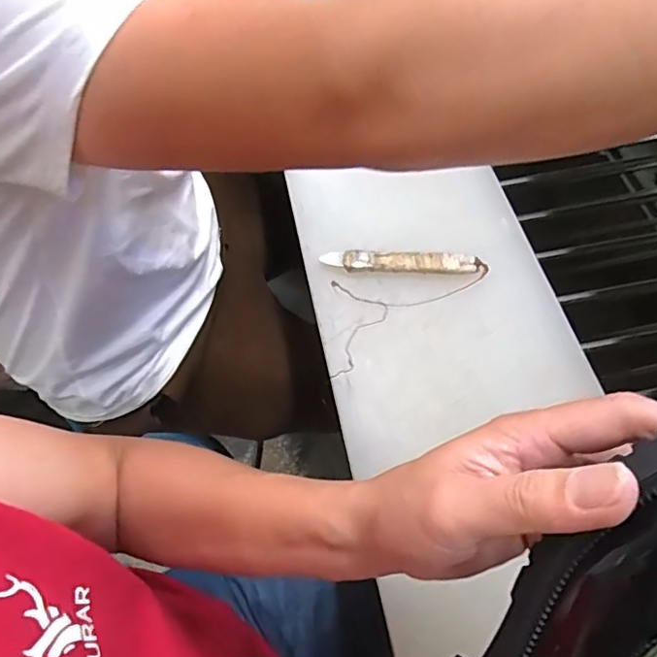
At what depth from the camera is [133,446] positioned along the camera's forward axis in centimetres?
39.3

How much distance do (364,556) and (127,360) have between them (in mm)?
460

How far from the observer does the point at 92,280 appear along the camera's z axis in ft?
1.809

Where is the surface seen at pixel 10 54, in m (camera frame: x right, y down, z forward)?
(-0.168, -0.144, 0.295)

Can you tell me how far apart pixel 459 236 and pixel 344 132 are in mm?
403

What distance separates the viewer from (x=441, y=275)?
0.577 meters

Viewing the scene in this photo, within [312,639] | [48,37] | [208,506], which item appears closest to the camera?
[48,37]

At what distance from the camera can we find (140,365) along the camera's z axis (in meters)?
0.658

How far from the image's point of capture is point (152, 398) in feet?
2.204

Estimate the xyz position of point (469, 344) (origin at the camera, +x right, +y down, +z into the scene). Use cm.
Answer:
(14.2, 1.7, 55.2)

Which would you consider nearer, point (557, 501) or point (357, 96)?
point (557, 501)

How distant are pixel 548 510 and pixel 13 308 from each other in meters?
0.548

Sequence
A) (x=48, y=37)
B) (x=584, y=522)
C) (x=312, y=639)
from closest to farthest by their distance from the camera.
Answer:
(x=584, y=522), (x=48, y=37), (x=312, y=639)

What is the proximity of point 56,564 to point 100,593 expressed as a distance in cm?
3.9

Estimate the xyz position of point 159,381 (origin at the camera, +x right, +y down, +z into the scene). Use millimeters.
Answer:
(-205, 65, 665)

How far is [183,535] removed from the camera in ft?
1.160

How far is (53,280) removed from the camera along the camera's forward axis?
53.7 cm

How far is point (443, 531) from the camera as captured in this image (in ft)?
0.708

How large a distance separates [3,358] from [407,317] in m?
0.471

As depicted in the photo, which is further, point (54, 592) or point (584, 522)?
point (54, 592)

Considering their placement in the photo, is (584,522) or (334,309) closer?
(584,522)

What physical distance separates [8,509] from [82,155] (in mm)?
205

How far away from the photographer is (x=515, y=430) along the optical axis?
0.795ft
